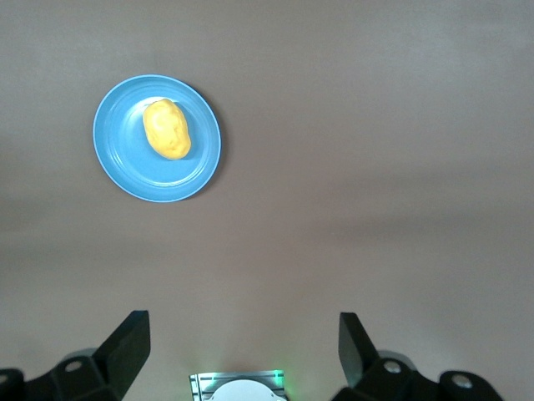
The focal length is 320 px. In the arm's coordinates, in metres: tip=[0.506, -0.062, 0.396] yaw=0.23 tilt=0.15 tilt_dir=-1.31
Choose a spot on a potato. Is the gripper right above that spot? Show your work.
Potato: pixel (168, 127)
Going straight down, the gripper lands at: (259, 174)
Offset right in the image ~ -0.132 m
Offset up in the image ~ 0.083 m
Image right, in the arm's axes = (cos(yaw), sin(yaw)) = (cos(0.23), sin(0.23)) = (0.974, 0.228)
Image up, in the arm's axes = (-sin(yaw), cos(yaw)) = (-0.228, 0.974)
Move = offset right * image right + offset up * image up = -0.132 * (0.974, 0.228) + 0.083 * (-0.228, 0.974) = (-0.147, 0.051) m
Target = tip + move = (0.506, -0.062) + (-0.147, 0.051) = (0.359, -0.011) m
Length of the move = sqrt((-0.147)**2 + 0.051**2) = 0.156 m
Lined up (within 0.02 m)? 0.156 >= 0.02, so no
